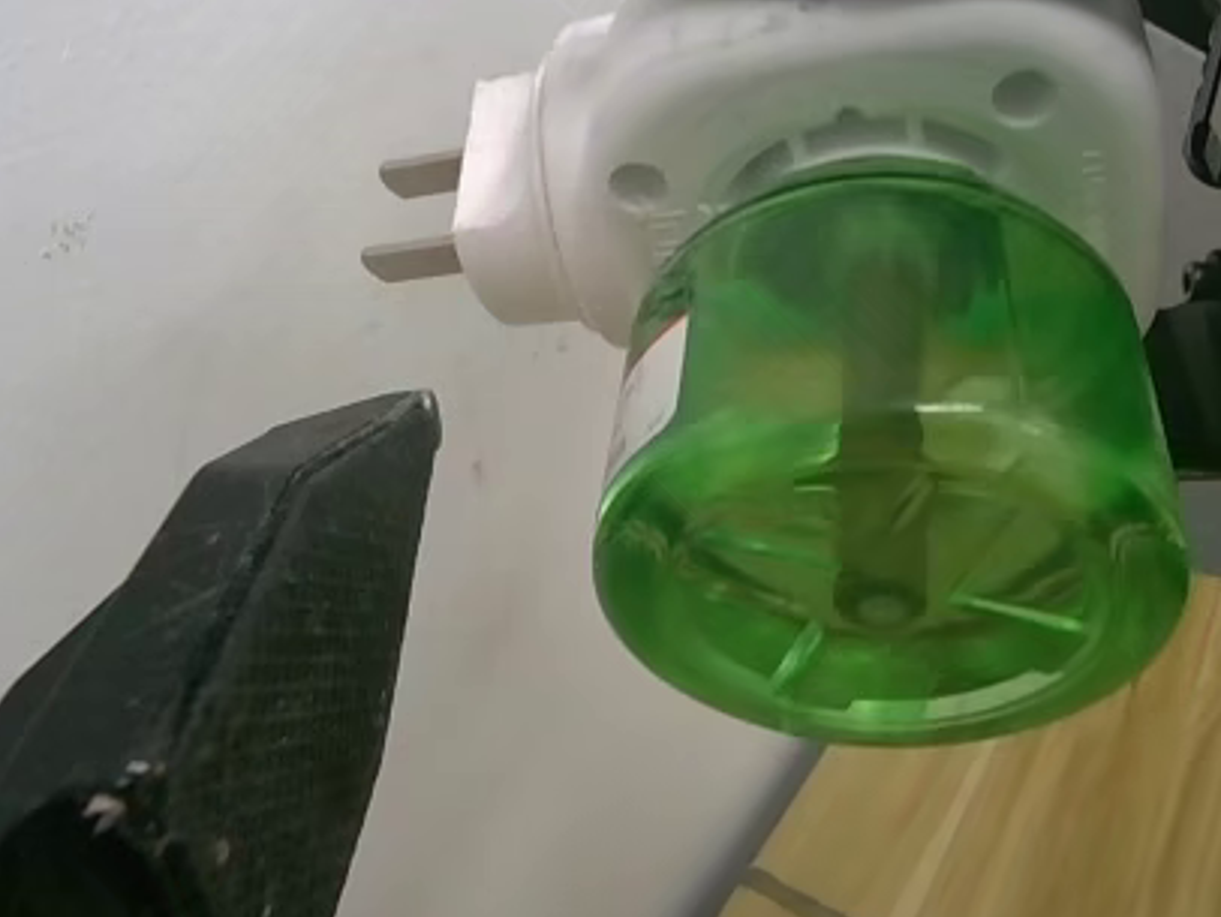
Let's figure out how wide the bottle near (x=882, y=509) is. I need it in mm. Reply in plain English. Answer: A gripper closing on the bottle near (x=882, y=509) needs an opening of about 43 millimeters.
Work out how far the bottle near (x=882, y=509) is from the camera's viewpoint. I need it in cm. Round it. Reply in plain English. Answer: In this image, the depth of the bottle near (x=882, y=509) is roughly 9 centimeters.
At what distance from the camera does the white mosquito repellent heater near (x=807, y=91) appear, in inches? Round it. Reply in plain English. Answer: The distance from the camera to the white mosquito repellent heater near (x=807, y=91) is 4 inches.
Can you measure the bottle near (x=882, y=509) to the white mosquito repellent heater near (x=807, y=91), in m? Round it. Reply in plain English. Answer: The estimated distance from the white mosquito repellent heater near (x=807, y=91) to the bottle near (x=882, y=509) is 0.04 meters.
